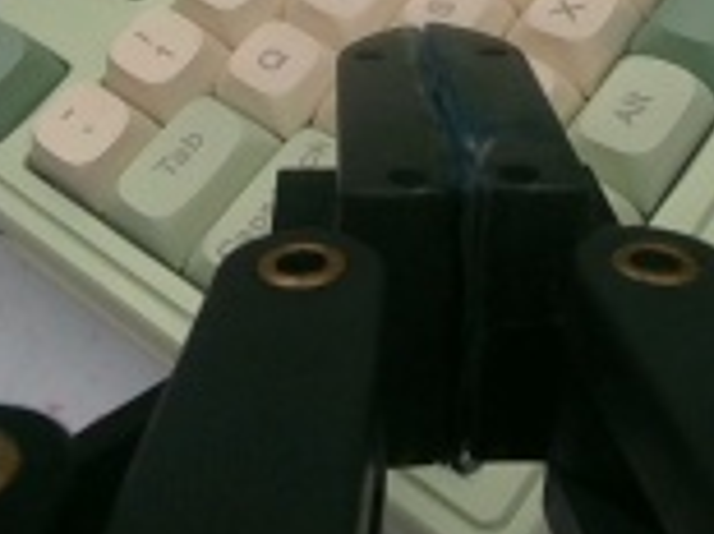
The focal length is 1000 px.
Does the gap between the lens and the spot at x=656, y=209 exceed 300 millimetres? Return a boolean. false
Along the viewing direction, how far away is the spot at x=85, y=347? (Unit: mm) About 188 millimetres.
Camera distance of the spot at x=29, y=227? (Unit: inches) I'd estimate 6.7 inches.
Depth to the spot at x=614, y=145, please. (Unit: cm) About 14.7 centimetres from the camera.
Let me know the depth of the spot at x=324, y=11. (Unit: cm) It's 17.0 centimetres away.
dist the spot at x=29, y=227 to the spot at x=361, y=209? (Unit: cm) About 10.0 centimetres, straight-line.
